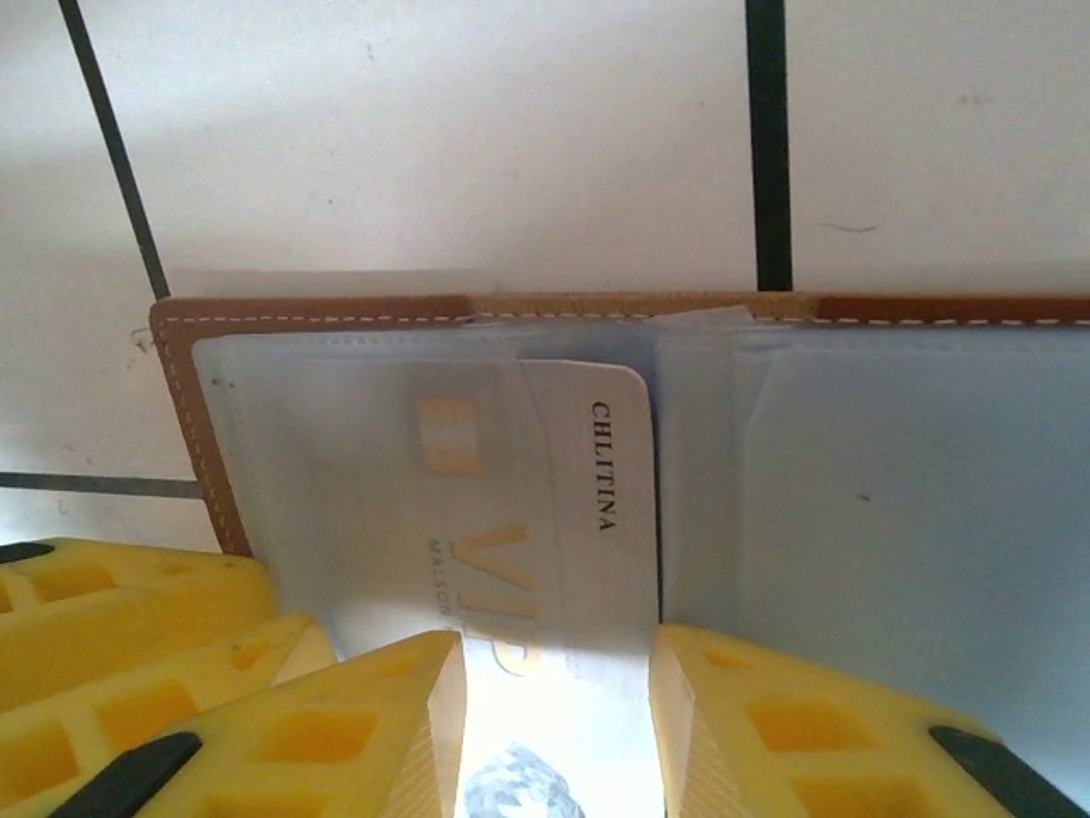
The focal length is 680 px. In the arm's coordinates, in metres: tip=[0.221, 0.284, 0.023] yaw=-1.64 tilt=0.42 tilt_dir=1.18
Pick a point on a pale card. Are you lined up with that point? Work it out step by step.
Pale card: at (588, 512)
Going straight down, the gripper lands at: (568, 648)
Offset right in the image ≈ 0.003 m
Offset up in the image ≈ 0.023 m
Image right, in the arm's axes = (cos(yaw), sin(yaw)) = (cos(-1.64), sin(-1.64)) = (-0.069, -0.998)
Image up, in the arm's axes = (-sin(yaw), cos(yaw)) = (0.998, -0.069)
Move = offset right × image right + offset up × image up = 0.003 × (-0.069, -0.998) + 0.023 × (0.998, -0.069) = (0.023, -0.005) m
Target = tip + move = (0.221, 0.284) + (0.023, -0.005) = (0.244, 0.279) m
Distance to move = √(0.023² + (-0.005)²) = 0.024 m
Lined up (within 0.02 m)? 0.024 ≥ 0.02, so no
